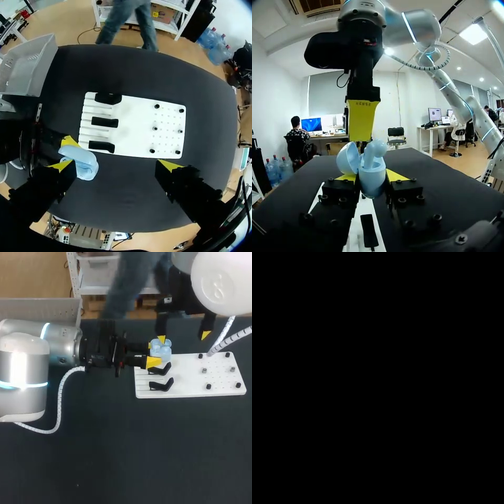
* **the spot at (326, 135) depth value:** 2.15 m
* **the spot at (436, 97) camera depth:** 3.05 m
* **the spot at (336, 125) z-depth:** 2.81 m
* **camera range to the spot at (427, 93):** 2.95 m
* **viewer distance to the spot at (344, 87):** 2.81 m
